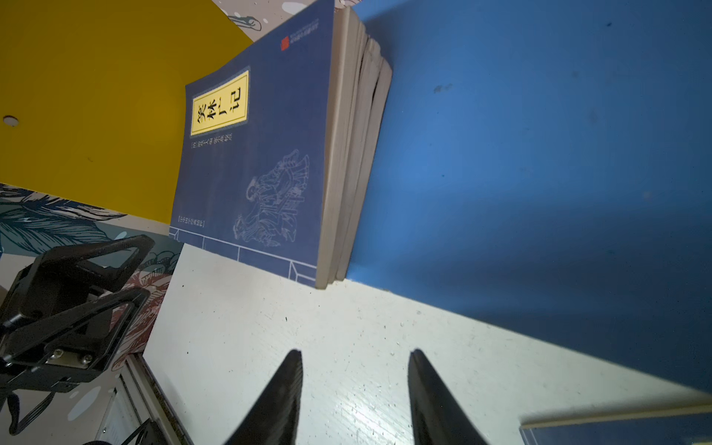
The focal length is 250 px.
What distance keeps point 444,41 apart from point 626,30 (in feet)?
0.253

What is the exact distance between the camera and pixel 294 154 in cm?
13.1

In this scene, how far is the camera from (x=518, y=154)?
10.8cm

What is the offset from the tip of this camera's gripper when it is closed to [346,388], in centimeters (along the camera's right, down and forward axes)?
(-0.8, 12.4, 18.0)

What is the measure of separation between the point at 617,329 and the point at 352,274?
104mm

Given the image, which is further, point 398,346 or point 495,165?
point 398,346

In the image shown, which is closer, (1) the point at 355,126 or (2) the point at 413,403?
(2) the point at 413,403

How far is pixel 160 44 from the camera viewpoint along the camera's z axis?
21.0 cm

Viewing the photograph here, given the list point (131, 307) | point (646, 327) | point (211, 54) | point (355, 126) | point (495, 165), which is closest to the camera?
point (646, 327)

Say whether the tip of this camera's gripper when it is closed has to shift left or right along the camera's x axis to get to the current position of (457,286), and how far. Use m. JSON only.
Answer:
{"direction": "right", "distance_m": 0.046}

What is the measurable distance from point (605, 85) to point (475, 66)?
5.4 cm

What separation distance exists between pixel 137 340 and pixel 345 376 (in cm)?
61.6

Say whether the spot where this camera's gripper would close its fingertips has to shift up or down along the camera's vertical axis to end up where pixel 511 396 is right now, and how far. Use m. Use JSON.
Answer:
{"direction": "down", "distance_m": 0.082}

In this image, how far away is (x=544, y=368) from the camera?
0.192 meters

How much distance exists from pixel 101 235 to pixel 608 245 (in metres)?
0.765

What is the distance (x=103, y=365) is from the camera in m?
0.216

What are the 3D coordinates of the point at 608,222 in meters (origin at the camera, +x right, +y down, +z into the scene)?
(0.088, 0.001, 0.087)

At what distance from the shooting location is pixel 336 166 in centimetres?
12.2

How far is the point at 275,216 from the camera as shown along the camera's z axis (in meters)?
0.139

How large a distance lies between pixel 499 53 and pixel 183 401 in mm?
607

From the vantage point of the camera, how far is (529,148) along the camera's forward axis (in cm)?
10.6

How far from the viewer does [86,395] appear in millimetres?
546

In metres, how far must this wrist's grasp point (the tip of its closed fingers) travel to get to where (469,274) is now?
0.059

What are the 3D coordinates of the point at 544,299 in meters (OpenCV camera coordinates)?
(0.069, 0.027, 0.091)

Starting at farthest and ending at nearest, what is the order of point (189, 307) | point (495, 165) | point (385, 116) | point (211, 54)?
point (189, 307), point (211, 54), point (385, 116), point (495, 165)

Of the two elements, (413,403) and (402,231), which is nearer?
(413,403)

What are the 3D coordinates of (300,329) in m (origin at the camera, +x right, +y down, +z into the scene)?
(-0.073, 0.137, 0.332)
